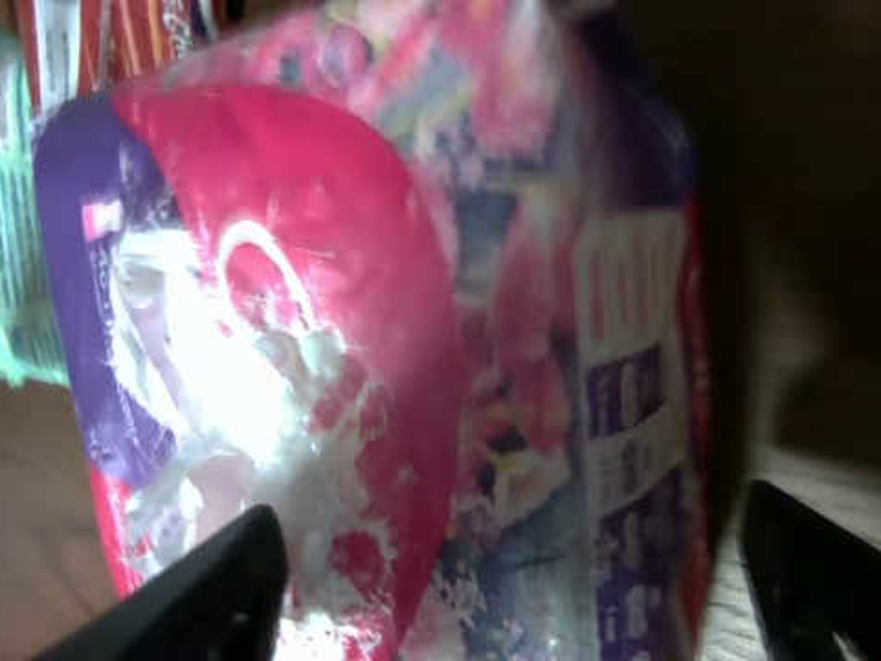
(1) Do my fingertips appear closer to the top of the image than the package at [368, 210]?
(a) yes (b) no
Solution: b
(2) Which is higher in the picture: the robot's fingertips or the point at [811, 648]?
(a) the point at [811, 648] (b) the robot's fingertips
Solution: b
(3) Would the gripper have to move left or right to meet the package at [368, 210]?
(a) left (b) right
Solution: a
